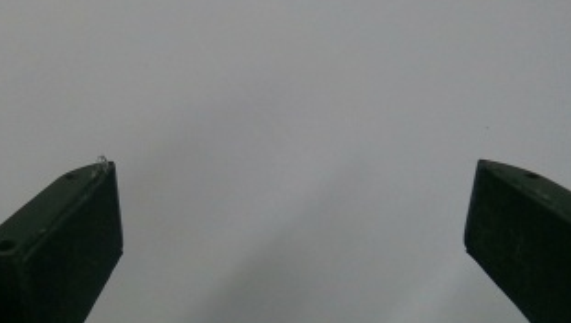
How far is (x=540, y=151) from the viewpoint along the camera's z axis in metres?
0.180

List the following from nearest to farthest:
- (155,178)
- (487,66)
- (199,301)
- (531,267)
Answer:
(531,267) → (199,301) → (155,178) → (487,66)

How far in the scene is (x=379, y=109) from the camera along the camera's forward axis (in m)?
0.195

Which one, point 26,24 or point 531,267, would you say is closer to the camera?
point 531,267

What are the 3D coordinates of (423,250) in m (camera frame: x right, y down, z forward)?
(0.051, 0.034, 0.156)

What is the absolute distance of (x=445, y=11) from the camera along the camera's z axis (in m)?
0.234

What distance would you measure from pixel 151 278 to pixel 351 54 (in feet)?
0.492

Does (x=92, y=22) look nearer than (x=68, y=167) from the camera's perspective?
No

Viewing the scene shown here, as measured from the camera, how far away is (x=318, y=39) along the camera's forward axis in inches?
8.82

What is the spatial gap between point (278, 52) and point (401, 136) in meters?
0.082

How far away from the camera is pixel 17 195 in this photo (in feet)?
0.564

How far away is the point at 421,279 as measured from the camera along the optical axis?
0.149m

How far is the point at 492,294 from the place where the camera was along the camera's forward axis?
14.6 cm

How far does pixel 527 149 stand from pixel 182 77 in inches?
6.58

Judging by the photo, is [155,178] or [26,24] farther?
[26,24]

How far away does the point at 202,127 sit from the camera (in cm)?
19.1

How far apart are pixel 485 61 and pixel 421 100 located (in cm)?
4.4

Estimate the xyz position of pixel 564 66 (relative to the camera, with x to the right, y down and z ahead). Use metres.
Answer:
(0.136, -0.047, 0.207)

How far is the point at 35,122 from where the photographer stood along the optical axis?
0.196 meters

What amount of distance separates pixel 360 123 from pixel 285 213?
0.192ft

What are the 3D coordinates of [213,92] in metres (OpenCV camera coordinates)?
(-0.038, -0.036, 0.204)

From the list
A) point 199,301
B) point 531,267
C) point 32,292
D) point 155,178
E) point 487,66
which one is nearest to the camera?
point 32,292

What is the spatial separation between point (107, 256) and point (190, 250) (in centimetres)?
7.2
